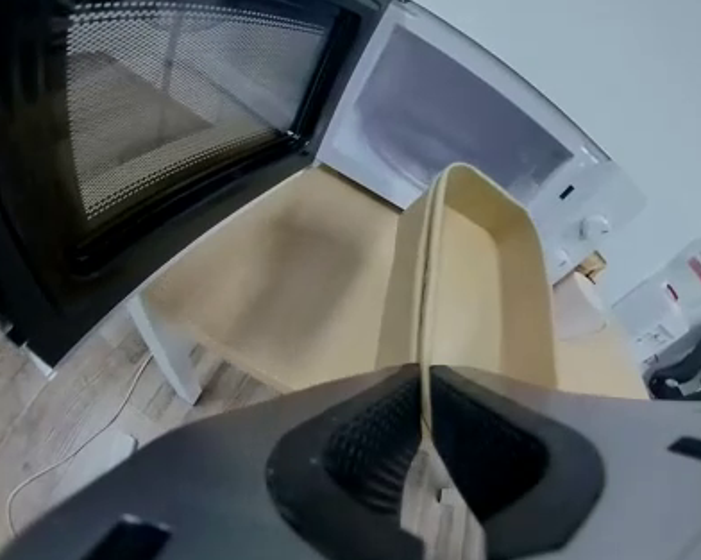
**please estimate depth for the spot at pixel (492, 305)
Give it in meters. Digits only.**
0.178

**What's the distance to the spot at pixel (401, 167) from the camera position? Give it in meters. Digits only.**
0.375

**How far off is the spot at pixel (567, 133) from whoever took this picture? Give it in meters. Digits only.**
0.234

